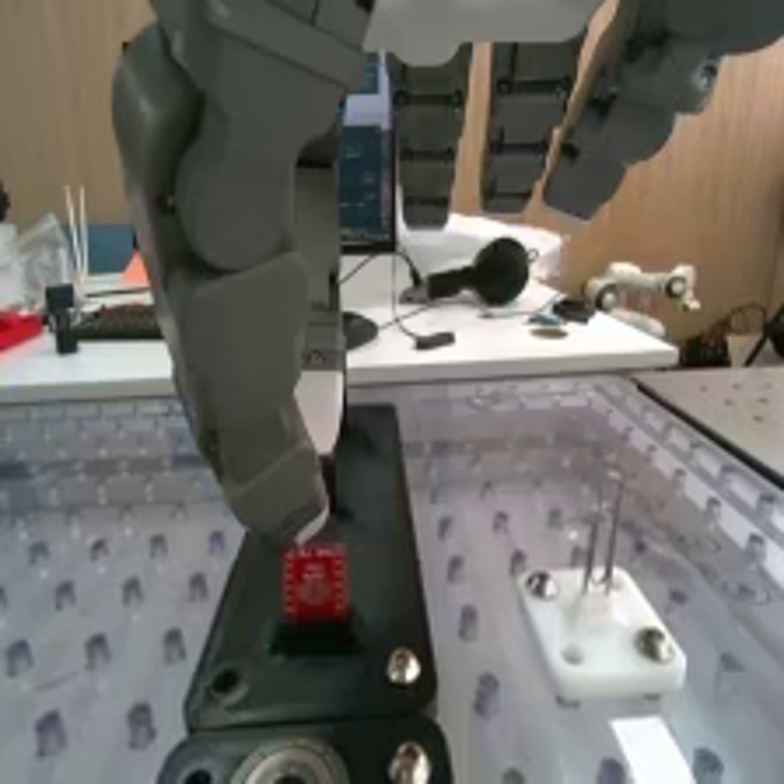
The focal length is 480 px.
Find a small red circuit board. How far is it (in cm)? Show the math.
Position in the image: (313, 579)
Edge pixels: (285, 584), (344, 584)
Size in the image = 344 − 285 = 59 px
Actual size ≈ 1.8 cm
Depth = focal length × actual size / size in the image = 480 × 1.8 / 59 = 14.6 cm
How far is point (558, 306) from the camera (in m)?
0.873
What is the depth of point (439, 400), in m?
0.335
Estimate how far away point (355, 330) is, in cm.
71.3
